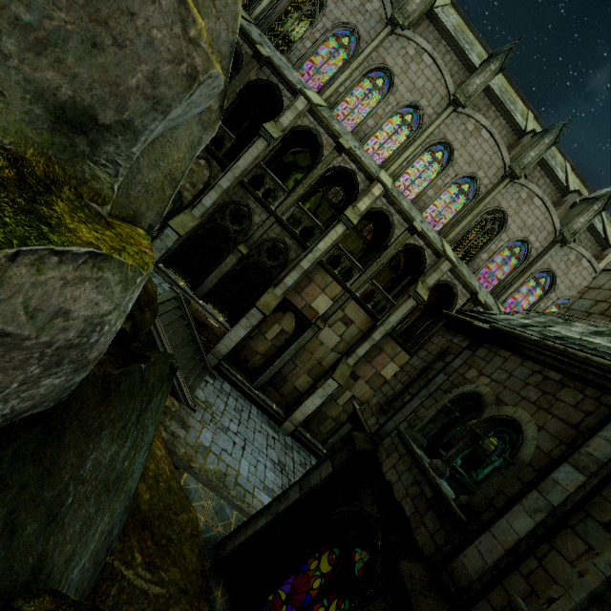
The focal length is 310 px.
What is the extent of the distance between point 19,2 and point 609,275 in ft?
38.5

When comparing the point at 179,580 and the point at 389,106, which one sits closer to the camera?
the point at 179,580

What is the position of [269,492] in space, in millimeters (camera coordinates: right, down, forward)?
(-1501, 7823, 12805)

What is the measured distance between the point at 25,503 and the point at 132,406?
1490 millimetres

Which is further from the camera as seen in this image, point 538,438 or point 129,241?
point 538,438

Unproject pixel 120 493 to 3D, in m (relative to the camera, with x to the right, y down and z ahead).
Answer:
(-2.61, 2.65, 4.32)

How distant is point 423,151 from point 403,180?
15.0 m

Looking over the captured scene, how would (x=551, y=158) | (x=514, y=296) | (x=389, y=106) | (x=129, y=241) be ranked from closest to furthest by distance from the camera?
(x=129, y=241) → (x=389, y=106) → (x=551, y=158) → (x=514, y=296)

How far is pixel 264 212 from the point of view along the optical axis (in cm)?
1694

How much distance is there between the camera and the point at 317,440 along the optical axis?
1950 centimetres

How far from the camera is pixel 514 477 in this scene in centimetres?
492

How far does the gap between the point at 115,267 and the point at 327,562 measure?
12815 millimetres

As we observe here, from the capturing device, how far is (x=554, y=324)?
7633 mm

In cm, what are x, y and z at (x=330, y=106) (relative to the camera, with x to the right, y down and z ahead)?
(159, -1250, 1919)

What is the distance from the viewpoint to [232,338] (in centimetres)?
1692

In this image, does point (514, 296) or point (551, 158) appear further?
point (514, 296)

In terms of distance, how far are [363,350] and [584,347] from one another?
12598mm

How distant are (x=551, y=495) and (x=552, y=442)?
919 mm

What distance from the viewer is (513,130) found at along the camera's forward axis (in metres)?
23.6

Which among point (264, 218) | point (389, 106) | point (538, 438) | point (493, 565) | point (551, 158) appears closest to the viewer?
point (493, 565)

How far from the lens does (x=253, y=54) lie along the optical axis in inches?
610

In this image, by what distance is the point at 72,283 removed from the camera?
1478 millimetres

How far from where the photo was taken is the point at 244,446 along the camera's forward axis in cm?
1398
